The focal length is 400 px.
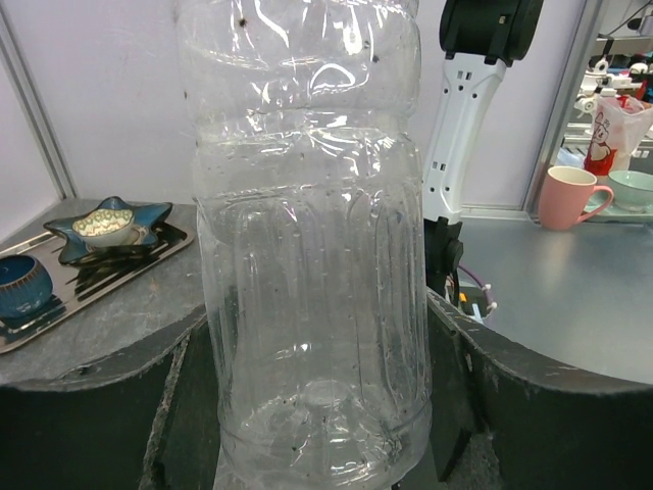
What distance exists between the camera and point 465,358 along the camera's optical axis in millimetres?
93

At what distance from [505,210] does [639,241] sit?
0.242 metres

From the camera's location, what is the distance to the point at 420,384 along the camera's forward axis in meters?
0.108

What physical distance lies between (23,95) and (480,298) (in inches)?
36.49

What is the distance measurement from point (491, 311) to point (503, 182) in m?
0.336

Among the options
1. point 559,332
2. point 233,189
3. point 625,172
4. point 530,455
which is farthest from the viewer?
point 625,172

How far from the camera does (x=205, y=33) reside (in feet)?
0.328

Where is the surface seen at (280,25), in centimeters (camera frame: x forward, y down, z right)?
(9.7, -5.4, -1.3)

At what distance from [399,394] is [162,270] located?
63.1 cm

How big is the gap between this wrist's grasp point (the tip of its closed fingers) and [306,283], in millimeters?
51

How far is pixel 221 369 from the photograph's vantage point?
107 millimetres

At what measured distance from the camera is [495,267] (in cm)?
67.3

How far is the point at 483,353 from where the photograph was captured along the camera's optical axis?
3.42 inches

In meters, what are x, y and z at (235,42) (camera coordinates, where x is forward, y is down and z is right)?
(0.098, -0.050, -0.024)

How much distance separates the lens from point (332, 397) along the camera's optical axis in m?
0.102

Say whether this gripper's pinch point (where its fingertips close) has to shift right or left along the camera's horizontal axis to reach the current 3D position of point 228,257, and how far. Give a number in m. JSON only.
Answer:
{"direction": "left", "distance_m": 0.024}

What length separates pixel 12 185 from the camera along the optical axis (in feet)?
2.556

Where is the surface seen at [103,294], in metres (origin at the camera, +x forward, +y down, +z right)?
(0.603, 0.073, -0.347)

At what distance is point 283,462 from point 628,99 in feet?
3.408

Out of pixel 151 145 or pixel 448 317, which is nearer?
pixel 448 317

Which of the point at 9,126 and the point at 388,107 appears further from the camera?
the point at 9,126

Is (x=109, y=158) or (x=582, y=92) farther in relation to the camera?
(x=582, y=92)

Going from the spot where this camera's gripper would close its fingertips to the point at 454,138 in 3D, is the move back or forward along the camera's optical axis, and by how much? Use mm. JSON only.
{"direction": "forward", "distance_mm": 319}

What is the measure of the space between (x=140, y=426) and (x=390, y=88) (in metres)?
0.092

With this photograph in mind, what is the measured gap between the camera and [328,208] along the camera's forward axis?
9.6 centimetres

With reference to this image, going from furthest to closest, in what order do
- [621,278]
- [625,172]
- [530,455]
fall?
[625,172] → [621,278] → [530,455]

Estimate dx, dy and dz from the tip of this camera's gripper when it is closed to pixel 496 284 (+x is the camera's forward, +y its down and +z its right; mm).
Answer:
(487, 42, 263)
